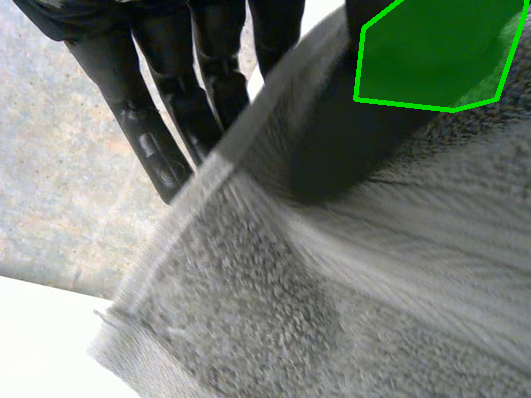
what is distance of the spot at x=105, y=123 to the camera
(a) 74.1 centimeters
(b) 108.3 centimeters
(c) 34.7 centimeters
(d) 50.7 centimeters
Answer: d
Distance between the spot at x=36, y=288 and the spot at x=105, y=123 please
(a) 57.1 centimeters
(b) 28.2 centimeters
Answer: b
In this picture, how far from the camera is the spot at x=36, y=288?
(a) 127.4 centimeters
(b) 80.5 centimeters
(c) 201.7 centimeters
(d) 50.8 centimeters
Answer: d
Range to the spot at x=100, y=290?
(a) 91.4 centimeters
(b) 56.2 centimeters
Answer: b
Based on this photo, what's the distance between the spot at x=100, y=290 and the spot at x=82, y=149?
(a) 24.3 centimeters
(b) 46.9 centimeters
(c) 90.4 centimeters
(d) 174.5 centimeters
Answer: a
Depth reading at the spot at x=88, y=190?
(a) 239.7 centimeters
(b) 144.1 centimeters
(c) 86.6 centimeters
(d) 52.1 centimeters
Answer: d
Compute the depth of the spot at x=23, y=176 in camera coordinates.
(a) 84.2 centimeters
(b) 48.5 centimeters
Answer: b
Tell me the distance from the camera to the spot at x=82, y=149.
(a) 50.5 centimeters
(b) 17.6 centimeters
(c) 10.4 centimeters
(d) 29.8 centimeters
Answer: a
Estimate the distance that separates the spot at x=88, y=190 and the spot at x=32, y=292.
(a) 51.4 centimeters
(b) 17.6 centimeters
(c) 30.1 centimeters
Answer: b
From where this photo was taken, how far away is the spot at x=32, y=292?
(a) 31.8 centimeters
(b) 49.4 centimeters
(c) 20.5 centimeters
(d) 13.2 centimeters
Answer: b
